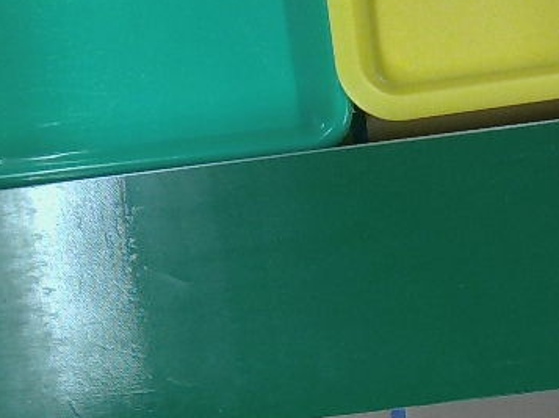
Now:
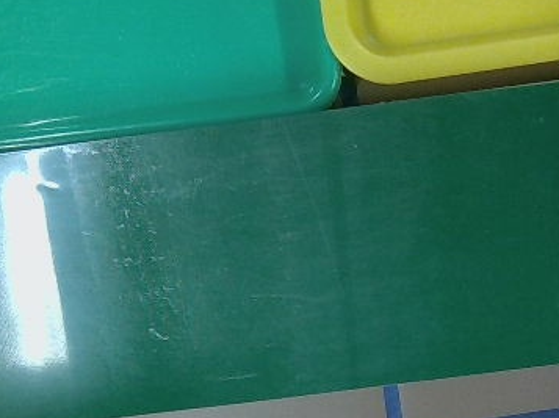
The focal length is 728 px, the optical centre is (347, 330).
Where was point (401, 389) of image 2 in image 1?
[407, 412]
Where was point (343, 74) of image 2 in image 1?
[354, 111]
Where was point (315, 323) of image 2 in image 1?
[325, 349]
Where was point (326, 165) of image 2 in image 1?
[337, 200]
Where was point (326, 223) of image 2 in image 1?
[337, 254]
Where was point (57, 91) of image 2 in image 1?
[80, 126]
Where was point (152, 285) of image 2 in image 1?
[170, 313]
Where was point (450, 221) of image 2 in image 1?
[455, 253]
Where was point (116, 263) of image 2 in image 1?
[136, 292]
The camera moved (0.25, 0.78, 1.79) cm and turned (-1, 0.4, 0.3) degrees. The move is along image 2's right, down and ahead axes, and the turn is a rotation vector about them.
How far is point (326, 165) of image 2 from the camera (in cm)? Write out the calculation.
Same point in image 1: (337, 200)
Lens distortion: small
Corrected for the turn = (337, 200) rotated by (1, -0.4, -0.3) degrees = (331, 187)
Parallax in y = 187 - 165 = 22 px
Pixels from centre = 187 - 330 = -143 px
Depth = (focal length * move down - pixels from centre * move ahead) / parallax = (728 * 0.78 - (-143) * 1.79) / 22 = (567.84 - (-255.97)) / 22 = 823.81 / 22 = 37.4 cm
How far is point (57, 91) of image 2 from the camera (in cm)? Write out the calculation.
Same point in image 1: (80, 126)
Lens distortion: small
Corrected for the turn = (80, 126) rotated by (1, -0.4, -0.3) degrees = (72, 113)
Parallax in y = 113 - 91 = 22 px
Pixels from centre = 113 - 330 = -217 px
Depth = (focal length * move down - pixels from centre * move ahead) / parallax = (728 * 0.78 - (-217) * 1.79) / 22 = (567.84 - (-388.43)) / 22 = 956.27 / 22 = 43.5 cm
